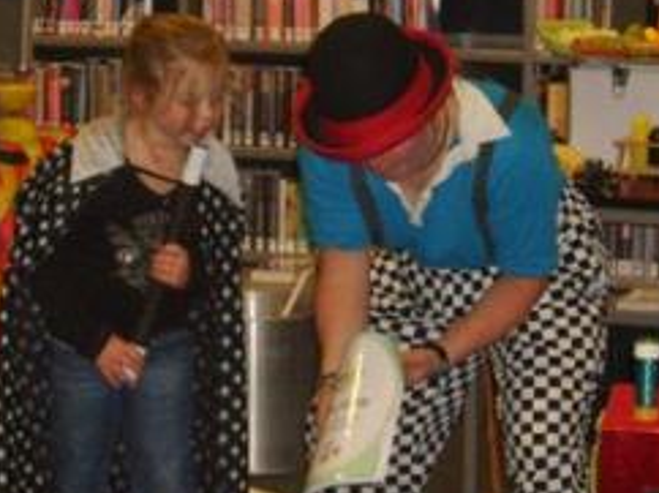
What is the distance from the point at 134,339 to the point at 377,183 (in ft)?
1.76

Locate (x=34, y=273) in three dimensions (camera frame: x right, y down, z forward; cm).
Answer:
(-55, 5, 482)

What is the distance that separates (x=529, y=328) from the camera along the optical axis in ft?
15.3

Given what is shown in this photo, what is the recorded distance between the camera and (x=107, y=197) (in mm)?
4739

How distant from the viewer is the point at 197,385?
4.89 m

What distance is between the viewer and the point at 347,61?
14.0 feet

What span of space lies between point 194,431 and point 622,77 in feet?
7.74

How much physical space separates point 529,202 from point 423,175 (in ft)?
0.62

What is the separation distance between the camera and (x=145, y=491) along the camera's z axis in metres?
4.89

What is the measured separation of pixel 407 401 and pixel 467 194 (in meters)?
0.54

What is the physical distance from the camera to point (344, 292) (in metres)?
4.67

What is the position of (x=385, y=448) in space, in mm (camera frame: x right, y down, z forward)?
(89, 323, 4181)

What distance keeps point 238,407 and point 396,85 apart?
2.92ft

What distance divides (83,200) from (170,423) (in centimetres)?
45

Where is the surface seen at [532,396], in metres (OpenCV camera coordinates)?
(0.36, 0.27, 4.64)

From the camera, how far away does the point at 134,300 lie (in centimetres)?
474

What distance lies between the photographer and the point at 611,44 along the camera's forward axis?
685 centimetres

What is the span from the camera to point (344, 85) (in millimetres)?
4272
